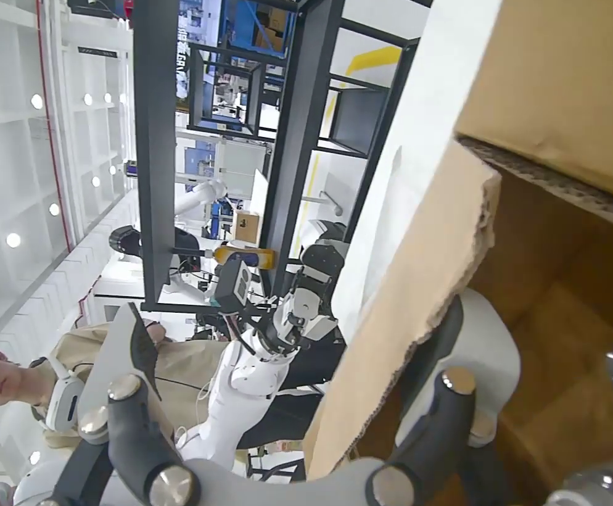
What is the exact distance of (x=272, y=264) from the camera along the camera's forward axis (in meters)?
0.91

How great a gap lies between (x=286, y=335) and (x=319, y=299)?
0.217 ft

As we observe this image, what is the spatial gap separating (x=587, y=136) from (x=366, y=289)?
1.584 ft

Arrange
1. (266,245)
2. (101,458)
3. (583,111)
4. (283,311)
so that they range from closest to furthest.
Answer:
(101,458) < (583,111) < (283,311) < (266,245)

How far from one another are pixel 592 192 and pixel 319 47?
2.167 feet

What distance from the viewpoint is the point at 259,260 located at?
35.24 inches

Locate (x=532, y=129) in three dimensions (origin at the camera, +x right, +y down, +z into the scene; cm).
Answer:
(8.6, -4.7, 11.5)

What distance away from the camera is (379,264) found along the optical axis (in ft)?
1.74

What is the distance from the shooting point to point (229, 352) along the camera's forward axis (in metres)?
0.48

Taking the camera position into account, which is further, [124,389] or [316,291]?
[316,291]

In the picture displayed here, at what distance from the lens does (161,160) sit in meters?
0.73

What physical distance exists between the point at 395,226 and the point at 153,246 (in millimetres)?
544

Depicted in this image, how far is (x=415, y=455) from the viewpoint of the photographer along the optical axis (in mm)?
59

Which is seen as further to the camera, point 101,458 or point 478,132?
point 478,132

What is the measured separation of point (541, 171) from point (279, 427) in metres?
0.97

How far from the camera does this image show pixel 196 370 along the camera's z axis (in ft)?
2.85

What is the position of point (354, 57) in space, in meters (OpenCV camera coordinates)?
(0.340, -1.408, 2.214)

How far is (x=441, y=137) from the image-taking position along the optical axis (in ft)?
1.34

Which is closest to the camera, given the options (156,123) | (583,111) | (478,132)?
(583,111)

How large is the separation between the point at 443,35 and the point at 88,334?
3.826 ft

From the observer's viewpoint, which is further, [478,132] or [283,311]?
[283,311]

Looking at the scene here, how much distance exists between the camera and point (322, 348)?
1.00 metres

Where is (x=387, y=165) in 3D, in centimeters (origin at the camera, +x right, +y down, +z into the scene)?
(14.1, -14.9, 54.0)
